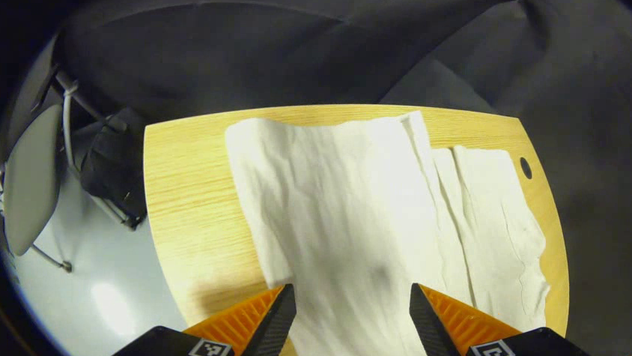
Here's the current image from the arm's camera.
Relative to the spot at (316,306), the spot at (442,219) is further back by 0.072 meters.
Relative to the spot at (480,270), the spot at (383,66) is further back by 0.297 meters.
Relative to the spot at (404,311), the spot at (537,87) is further back by 0.144 meters.
The spot at (177,209) has a depth from the camera of 0.177 meters.
The Euclidean distance from the spot at (404,311) to the spot at (177,209) measures 0.233 meters.
The vector from the spot at (383,66) to the spot at (480,270) has a length of 0.549 meters.
